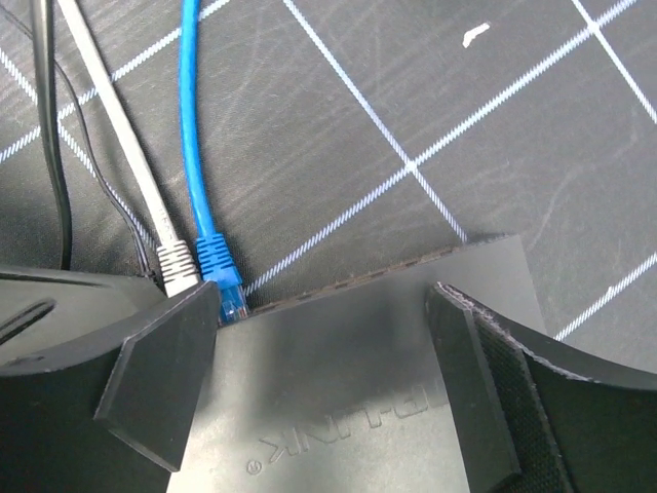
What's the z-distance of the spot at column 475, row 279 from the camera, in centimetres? Approx. 15.1cm.
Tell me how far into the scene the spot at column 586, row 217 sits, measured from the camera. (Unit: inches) Approx. 7.2in.
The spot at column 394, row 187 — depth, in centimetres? Approx. 17.5cm.
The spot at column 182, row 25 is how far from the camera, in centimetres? Approx. 16.3cm.
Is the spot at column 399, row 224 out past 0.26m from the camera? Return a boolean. False
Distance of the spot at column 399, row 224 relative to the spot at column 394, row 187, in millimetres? Approx. 16mm.
